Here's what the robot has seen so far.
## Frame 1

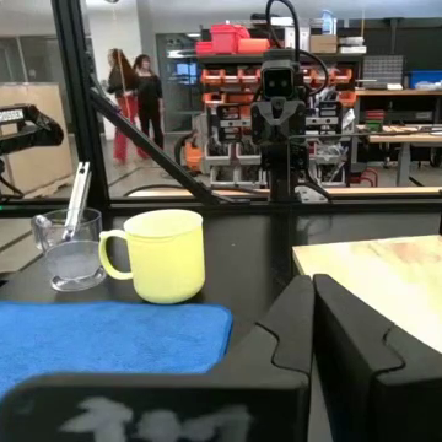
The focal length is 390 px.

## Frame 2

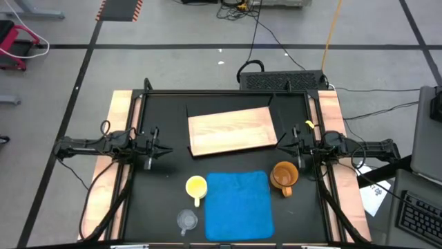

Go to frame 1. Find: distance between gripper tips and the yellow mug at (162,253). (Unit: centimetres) Estimated at 33.3 cm.
